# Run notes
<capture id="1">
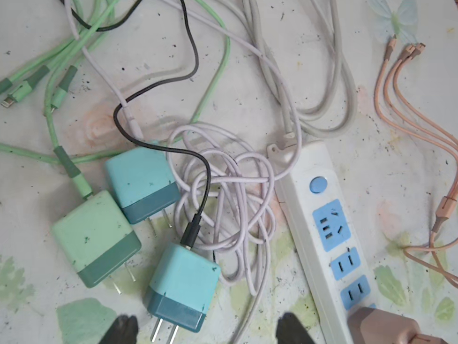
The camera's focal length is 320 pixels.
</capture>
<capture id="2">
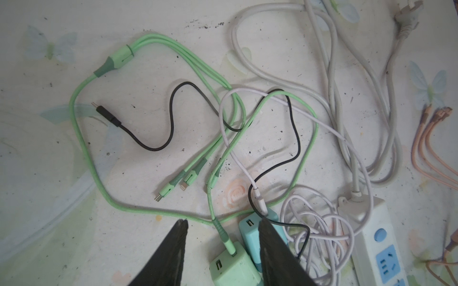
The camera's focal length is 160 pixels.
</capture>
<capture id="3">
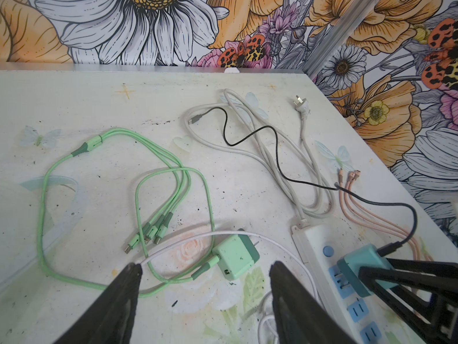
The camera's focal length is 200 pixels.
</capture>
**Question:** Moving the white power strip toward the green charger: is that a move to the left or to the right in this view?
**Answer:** Left

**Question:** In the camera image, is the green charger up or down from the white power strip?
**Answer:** Up

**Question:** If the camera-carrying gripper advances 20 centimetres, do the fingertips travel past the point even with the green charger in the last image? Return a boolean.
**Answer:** True

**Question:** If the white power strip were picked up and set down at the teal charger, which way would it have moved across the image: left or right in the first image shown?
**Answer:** Left

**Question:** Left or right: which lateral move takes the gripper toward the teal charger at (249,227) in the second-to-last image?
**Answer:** Right

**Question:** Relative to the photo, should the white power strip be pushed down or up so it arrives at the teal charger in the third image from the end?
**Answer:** Up

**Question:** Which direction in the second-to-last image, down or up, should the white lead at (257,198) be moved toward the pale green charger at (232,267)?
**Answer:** Down

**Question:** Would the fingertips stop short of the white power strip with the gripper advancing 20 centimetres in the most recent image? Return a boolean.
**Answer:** False

